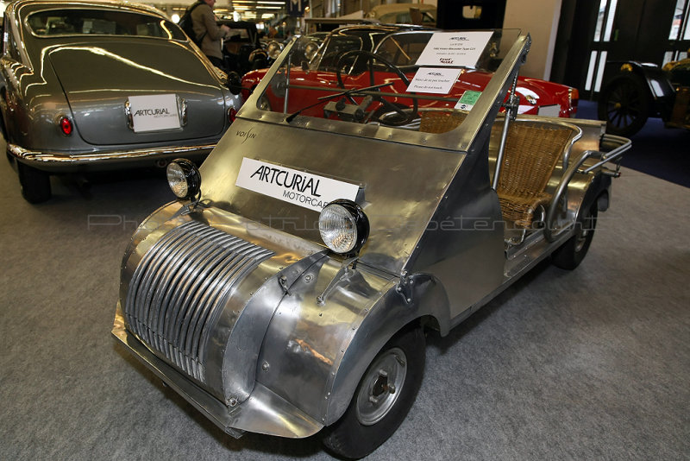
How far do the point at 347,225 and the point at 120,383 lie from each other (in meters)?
1.37

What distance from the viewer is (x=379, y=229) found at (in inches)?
64.9

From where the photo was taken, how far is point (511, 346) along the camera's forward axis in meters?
2.34

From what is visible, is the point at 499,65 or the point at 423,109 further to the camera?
the point at 423,109

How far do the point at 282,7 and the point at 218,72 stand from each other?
107ft

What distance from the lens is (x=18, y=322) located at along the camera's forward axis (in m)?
2.45

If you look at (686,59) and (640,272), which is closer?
(640,272)

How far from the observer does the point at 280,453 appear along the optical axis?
1705 mm

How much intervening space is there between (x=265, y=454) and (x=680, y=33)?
10.6 m

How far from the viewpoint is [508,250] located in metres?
2.25

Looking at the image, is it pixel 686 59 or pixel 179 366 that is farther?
pixel 686 59

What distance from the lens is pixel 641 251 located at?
11.2ft

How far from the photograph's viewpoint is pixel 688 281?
3.00m

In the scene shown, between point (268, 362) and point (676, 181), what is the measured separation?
556cm

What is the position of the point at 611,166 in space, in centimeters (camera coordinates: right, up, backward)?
(345, 83, -587)

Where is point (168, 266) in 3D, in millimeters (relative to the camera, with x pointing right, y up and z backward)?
(-637, -129, -1637)

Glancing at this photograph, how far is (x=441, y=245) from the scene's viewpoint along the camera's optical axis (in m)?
1.67

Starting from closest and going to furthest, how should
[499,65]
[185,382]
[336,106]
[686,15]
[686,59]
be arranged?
[185,382], [499,65], [336,106], [686,59], [686,15]

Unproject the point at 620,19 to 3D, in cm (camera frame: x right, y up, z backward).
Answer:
(608, 465, -1001)

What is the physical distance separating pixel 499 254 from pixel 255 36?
10.8 meters

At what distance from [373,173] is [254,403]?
3.10 feet

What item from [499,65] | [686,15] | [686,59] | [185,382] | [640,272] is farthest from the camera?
[686,15]

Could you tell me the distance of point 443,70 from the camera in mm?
2051
